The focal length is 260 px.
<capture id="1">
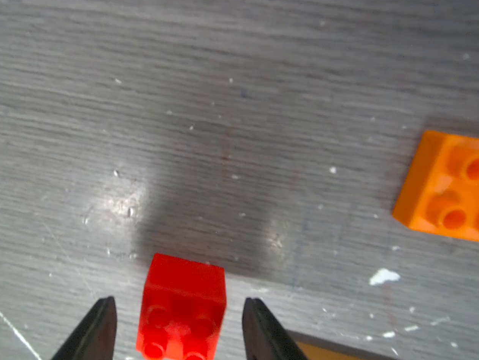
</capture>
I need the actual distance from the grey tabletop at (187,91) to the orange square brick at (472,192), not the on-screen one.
~3.8 inches
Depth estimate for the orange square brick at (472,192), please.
Its depth is about 3.9 inches.
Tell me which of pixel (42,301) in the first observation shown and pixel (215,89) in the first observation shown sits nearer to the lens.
I'd say pixel (215,89) in the first observation shown.
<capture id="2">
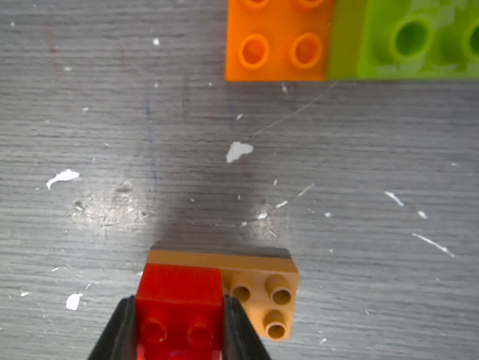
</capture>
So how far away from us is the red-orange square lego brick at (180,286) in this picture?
That's 3.7 inches.
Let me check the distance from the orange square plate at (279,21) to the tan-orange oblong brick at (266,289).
It comes to 3.6 inches.
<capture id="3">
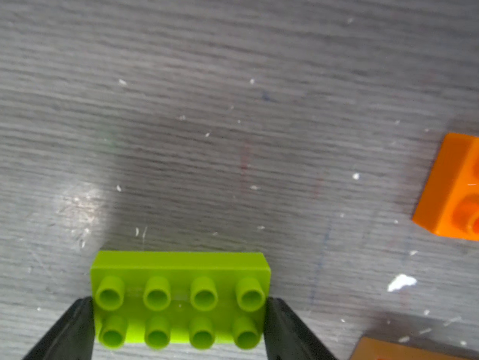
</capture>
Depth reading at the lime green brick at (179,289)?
3.5 inches from the camera.
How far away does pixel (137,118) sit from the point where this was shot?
3.0 inches or so.
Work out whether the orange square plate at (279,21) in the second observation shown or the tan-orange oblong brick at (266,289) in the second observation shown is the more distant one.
The tan-orange oblong brick, it's more distant.
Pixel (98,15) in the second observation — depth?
3.1 inches.
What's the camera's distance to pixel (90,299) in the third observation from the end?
Its depth is about 4.5 inches.
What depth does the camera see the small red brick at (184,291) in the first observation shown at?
3.5 inches or so.
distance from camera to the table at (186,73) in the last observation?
The camera is 3.0 inches from the table at (186,73) in the last observation.
